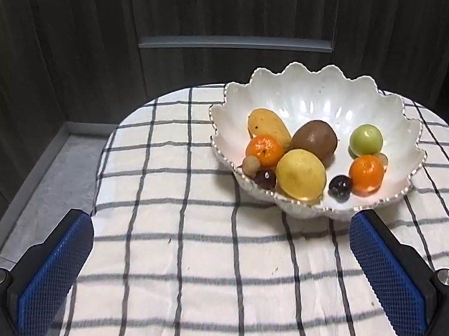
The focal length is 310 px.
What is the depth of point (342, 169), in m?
0.394
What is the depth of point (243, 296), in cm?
27.3
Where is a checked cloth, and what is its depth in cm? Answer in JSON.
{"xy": [225, 286], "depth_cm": 28.3}
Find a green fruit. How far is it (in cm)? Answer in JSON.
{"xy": [365, 139], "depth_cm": 38.5}
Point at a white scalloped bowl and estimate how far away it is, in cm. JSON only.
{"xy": [331, 99], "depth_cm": 48.6}
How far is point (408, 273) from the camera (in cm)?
6.8
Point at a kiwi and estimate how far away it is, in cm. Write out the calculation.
Position in the image: (315, 138)
Edges: (296, 130), (336, 147)
Span in pixels = sqrt((336 - 296)**2 + (147 - 130)**2) = 43 px
True span ~ 5.6 cm
Depth = focal length * true span / span in pixels = 310 * 5.6 / 43 = 40.4 cm
